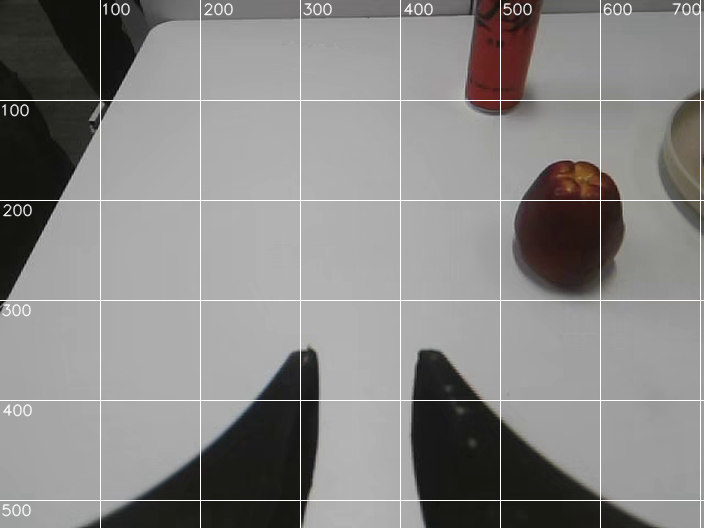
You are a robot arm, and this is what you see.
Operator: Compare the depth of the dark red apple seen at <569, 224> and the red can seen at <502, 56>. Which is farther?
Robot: the red can
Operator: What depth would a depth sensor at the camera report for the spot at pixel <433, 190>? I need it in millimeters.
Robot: roughly 446 millimeters
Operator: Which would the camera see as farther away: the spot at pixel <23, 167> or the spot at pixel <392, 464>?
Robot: the spot at pixel <23, 167>
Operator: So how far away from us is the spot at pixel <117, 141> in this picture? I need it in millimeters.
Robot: roughly 493 millimeters
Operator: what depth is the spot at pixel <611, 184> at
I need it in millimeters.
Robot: roughly 340 millimeters
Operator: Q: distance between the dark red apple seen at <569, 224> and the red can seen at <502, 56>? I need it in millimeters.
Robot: roughly 194 millimeters
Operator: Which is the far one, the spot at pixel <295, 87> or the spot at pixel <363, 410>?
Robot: the spot at pixel <295, 87>
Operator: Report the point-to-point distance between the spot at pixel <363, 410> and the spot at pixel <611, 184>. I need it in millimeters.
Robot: roughly 208 millimeters
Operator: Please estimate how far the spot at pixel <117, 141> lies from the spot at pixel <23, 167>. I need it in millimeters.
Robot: roughly 536 millimeters
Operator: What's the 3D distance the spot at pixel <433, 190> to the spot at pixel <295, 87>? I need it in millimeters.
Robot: roughly 195 millimeters
